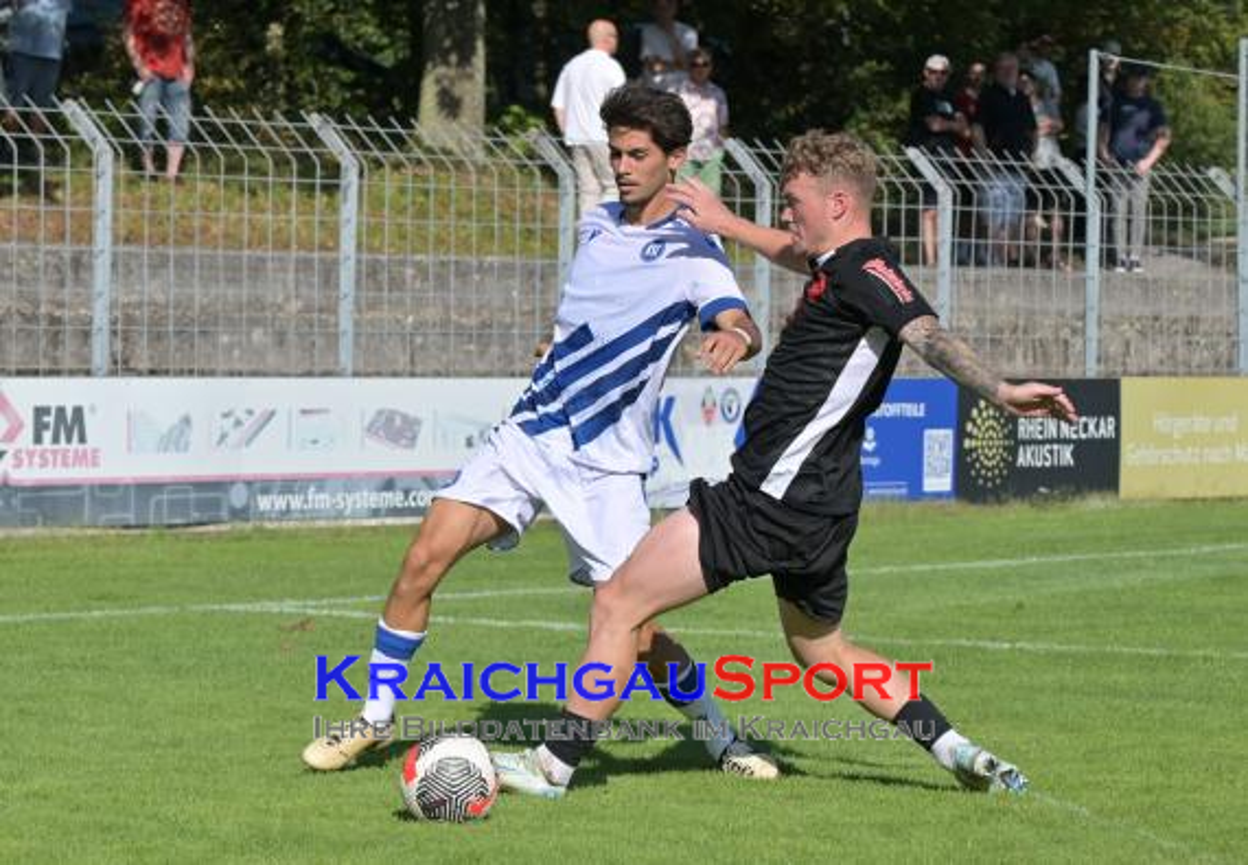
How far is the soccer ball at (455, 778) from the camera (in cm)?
787.5
